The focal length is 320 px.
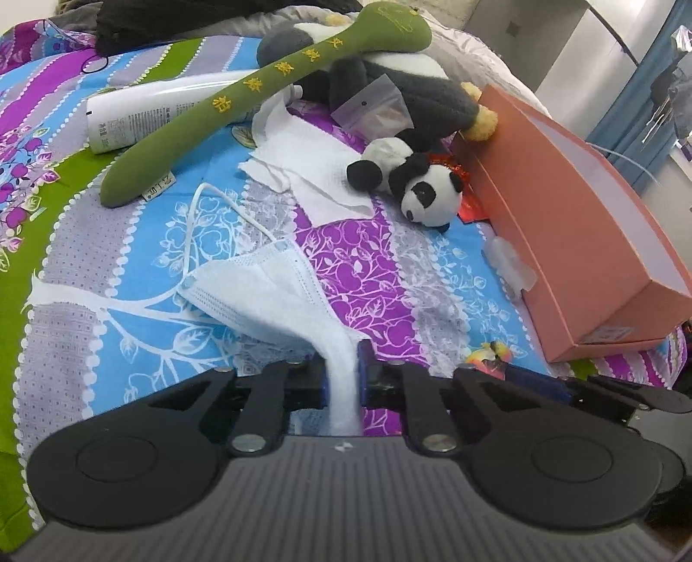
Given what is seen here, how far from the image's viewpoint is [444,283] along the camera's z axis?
0.801 feet

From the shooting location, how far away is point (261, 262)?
19.4cm

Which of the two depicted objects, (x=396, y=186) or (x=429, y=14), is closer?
(x=396, y=186)

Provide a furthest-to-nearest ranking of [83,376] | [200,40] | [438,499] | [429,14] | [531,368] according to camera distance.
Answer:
[429,14] → [200,40] → [531,368] → [83,376] → [438,499]

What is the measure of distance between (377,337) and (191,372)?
11.2cm

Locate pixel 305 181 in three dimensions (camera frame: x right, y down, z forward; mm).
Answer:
(-33, -77, 266)

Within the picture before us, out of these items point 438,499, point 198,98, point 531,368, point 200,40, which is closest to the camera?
point 438,499

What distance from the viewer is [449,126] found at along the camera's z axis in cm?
33.1

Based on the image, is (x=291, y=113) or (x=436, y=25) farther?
(x=436, y=25)

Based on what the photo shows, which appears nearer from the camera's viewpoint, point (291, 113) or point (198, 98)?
point (198, 98)

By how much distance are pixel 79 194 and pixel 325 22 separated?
0.35 meters

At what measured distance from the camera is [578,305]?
8.44 inches

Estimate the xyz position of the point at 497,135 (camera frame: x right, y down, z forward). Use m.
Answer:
(0.184, -0.165, 0.335)

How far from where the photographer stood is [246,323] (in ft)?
0.47

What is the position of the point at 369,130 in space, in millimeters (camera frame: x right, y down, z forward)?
(26, -156, 333)

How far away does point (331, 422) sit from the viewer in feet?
0.35

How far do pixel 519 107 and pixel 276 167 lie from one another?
364mm

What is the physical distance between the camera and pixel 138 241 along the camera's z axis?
0.18 meters

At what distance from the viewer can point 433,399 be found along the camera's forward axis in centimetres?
7.8

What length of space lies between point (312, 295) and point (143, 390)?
0.11 m

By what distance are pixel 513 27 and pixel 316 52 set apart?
7.209ft

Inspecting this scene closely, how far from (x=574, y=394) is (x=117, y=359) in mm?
261

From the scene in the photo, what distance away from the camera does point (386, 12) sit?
1.016 feet
